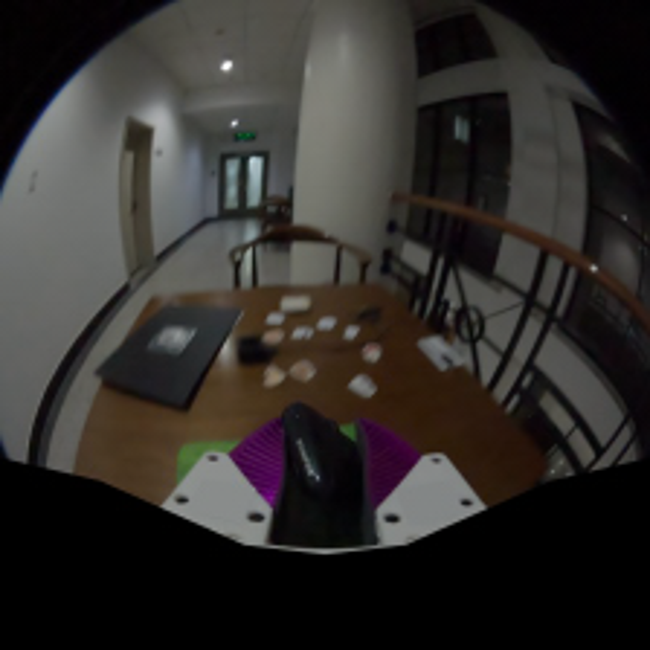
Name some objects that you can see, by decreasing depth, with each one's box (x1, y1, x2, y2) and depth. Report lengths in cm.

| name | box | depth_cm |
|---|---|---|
| wooden chair | [258, 194, 293, 232] | 442.0 |
| wooden chair | [229, 226, 371, 287] | 129.6 |
| white paper piece | [316, 316, 337, 331] | 55.6 |
| white paper piece | [348, 374, 377, 398] | 39.7 |
| black laptop | [96, 308, 241, 409] | 38.3 |
| green mat | [177, 424, 357, 485] | 25.2 |

